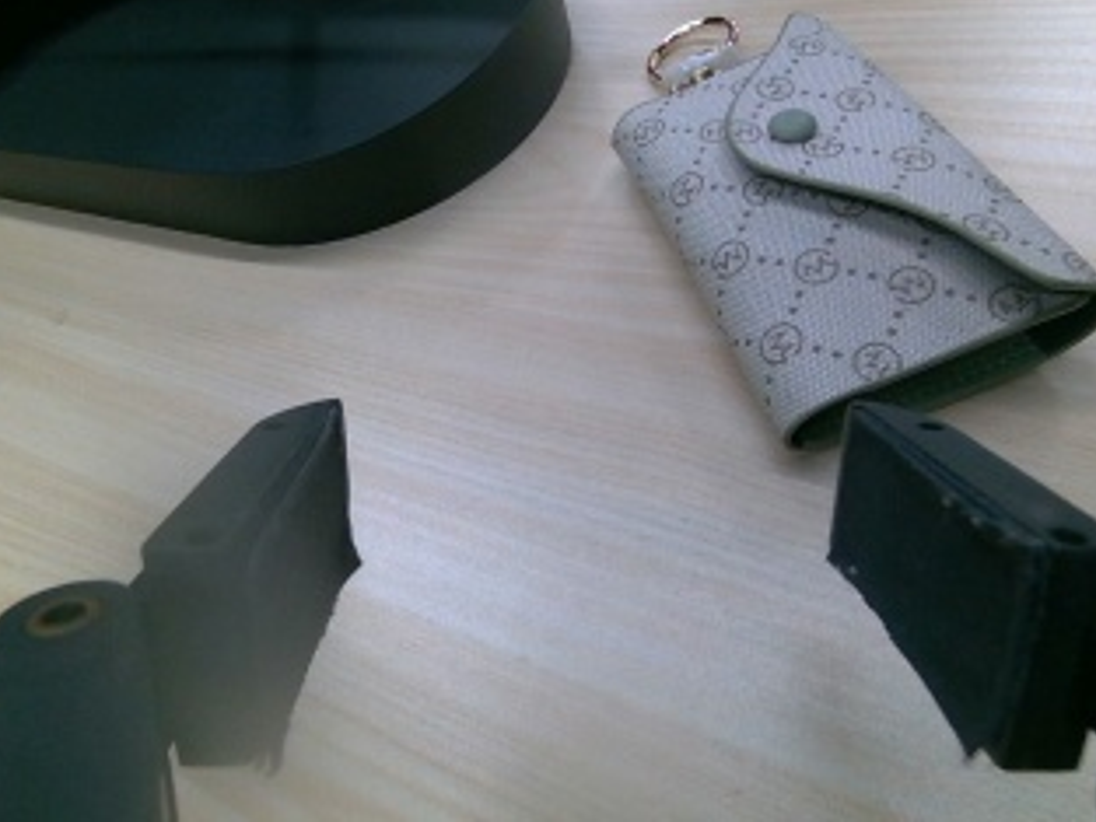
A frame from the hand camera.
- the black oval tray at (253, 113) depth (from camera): 27.9 centimetres.
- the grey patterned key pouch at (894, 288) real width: 6.0 centimetres.
